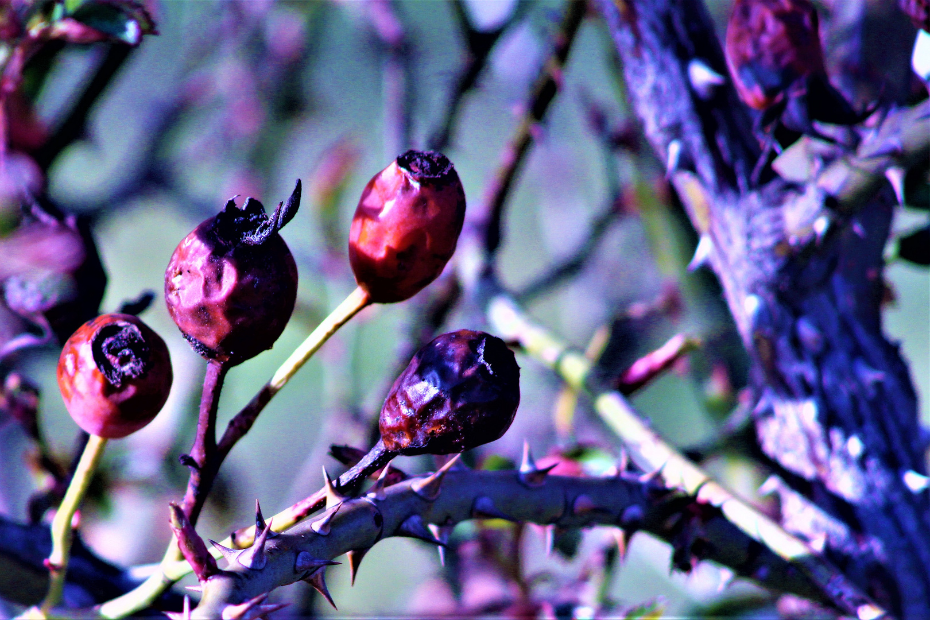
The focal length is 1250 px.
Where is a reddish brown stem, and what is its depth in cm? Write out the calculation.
Pixel: (204, 444)
Edge pixels: (193, 523), (217, 361)
Size in pixels = sqrt((217 - 193)^2 + (523 - 361)^2) = 164 px
Physical size: about 1.6 cm
Depth = focal length * physical size / size in pixels = 1250 * 1.6 / 164 = 12.2 cm
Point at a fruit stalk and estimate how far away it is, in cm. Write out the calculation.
Pixel: (67, 517)
Edge pixels: (43, 612), (93, 435)
Size in pixels = sqrt((93 - 43)^2 + (612 - 435)^2) = 184 px
Physical size: about 1.8 cm
Depth = focal length * physical size / size in pixels = 1250 * 1.8 / 184 = 12.2 cm
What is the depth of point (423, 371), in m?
0.12
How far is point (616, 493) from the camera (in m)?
0.14
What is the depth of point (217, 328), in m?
0.12
